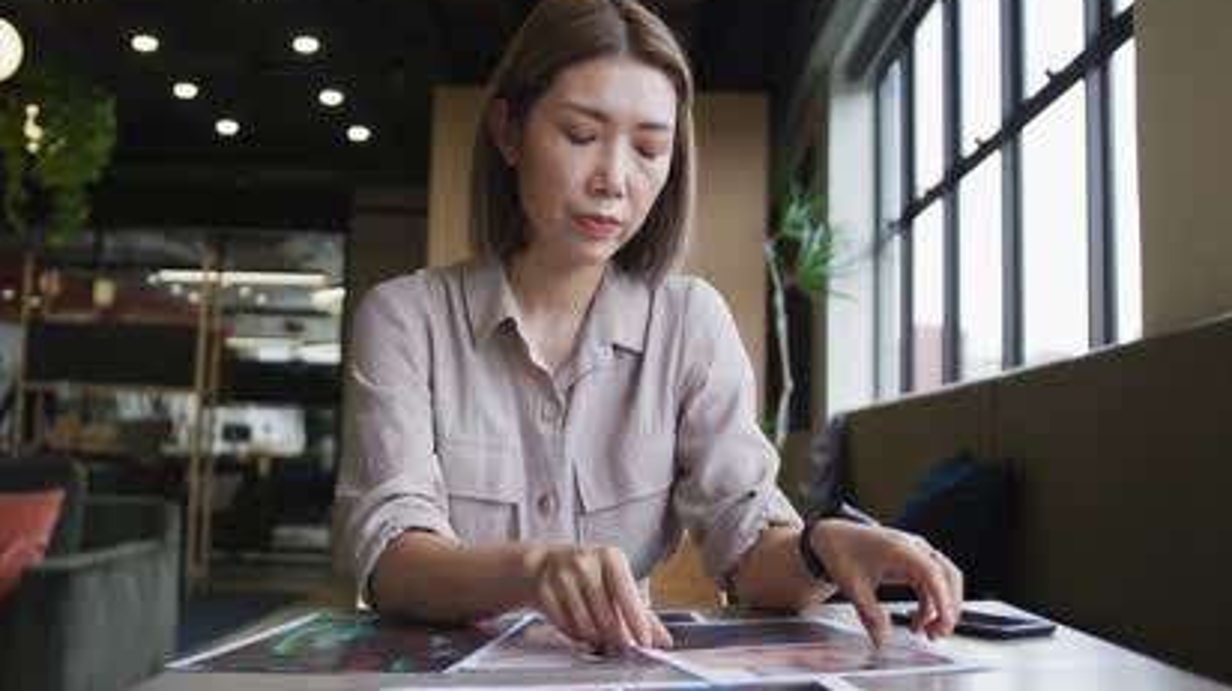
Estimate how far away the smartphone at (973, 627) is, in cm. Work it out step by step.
Edges: (889, 615), (1054, 632)
True size parallel to the image plane: about 12.1 cm
Size in the image = sqrt((1054 - 889)^2 + (632 - 615)^2) = 166 px
Focal length: about 1350 px
Depth = focal length * true size / size in the image = 1350 * 12.1 / 166 = 98.4 cm
